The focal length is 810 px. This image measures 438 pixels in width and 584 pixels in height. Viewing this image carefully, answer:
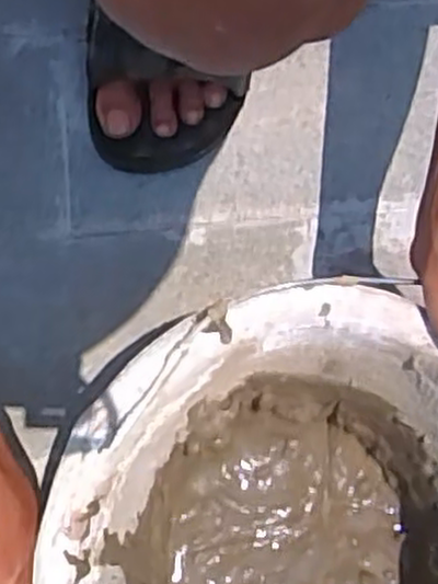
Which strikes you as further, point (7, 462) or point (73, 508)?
point (7, 462)

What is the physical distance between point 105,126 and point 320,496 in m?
0.284

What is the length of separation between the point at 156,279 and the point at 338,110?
17.6cm

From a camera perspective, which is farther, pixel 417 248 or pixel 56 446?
pixel 56 446

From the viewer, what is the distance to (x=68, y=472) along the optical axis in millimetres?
368

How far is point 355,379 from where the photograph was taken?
443 mm

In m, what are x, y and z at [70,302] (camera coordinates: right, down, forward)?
(-0.101, 0.008, 0.558)

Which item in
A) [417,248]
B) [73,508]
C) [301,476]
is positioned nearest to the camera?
[73,508]

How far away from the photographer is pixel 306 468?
1.699 ft

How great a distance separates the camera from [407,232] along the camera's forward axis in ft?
1.831

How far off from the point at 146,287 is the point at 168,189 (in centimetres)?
7.0

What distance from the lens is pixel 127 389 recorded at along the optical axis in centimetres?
37.7

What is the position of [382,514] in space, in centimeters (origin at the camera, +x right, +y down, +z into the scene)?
(10.7, 14.5, 51.2)

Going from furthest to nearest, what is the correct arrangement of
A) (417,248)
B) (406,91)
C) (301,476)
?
(406,91)
(301,476)
(417,248)

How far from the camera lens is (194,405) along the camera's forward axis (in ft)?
1.393

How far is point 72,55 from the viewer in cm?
59.0

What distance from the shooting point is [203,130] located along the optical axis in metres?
0.563

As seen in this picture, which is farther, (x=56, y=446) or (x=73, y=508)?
(x=56, y=446)

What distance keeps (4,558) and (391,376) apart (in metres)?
0.230

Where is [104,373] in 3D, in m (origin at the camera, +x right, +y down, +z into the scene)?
(-0.077, 0.055, 0.546)

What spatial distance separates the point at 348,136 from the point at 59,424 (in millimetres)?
282

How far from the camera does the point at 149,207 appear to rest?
564 millimetres

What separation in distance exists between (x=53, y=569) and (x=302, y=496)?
0.204 metres
